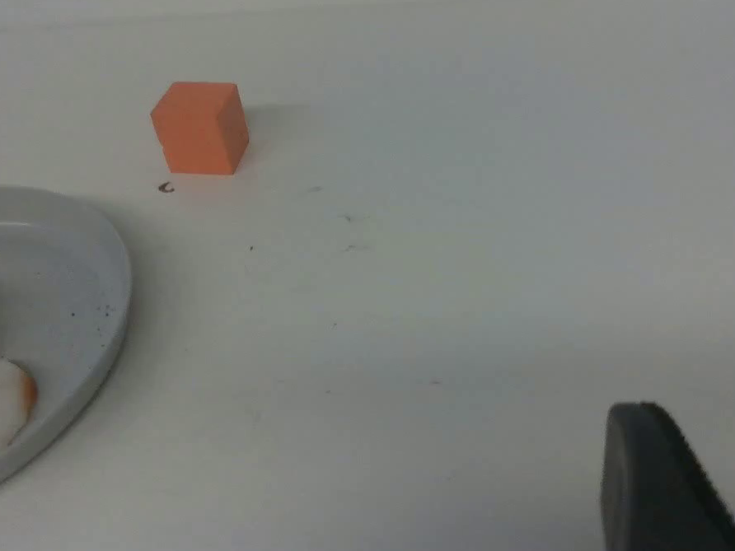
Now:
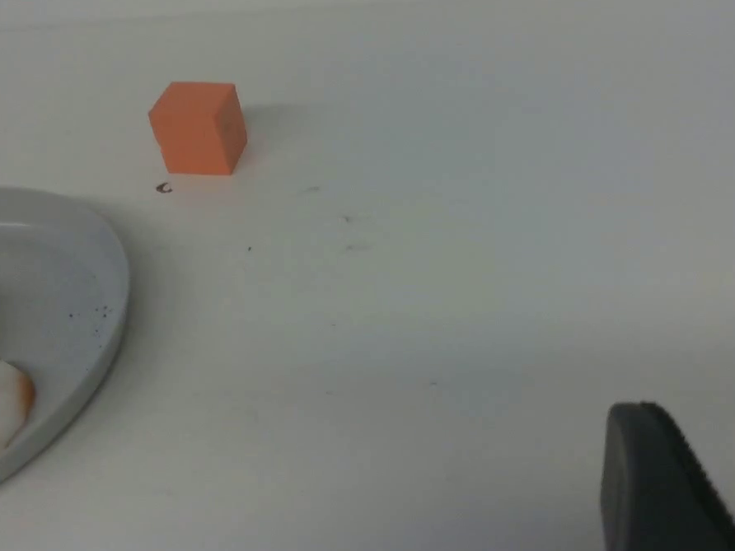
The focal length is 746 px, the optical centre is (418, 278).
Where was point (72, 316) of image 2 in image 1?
[74, 315]
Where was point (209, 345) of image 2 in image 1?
[211, 344]
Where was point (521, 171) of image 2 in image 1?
[522, 171]
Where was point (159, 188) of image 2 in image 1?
[161, 187]
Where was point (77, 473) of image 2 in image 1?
[79, 471]
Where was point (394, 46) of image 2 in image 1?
[395, 46]
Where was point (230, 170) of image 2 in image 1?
[232, 169]
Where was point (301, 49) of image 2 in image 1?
[302, 49]
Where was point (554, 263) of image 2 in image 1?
[556, 263]
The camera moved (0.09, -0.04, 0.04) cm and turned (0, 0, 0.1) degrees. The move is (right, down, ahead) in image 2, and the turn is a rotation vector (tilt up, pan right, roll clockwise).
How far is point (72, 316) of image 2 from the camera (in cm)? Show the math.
In image 1: (74, 315)
Lens distortion: small
Without the rotation = (74, 315) rotated by (0, 0, -0.1) degrees = (74, 316)
Parallax in x = 74 - 72 = 2 px, too small to triangulate
Estimated depth ~ 32.0 cm
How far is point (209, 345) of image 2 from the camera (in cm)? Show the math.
In image 1: (211, 344)
Lens distortion: small
Without the rotation = (211, 344) rotated by (0, 0, -0.1) degrees = (211, 344)
Parallax in x = 211 - 209 = 2 px, too small to triangulate
Estimated depth ~ 30.8 cm
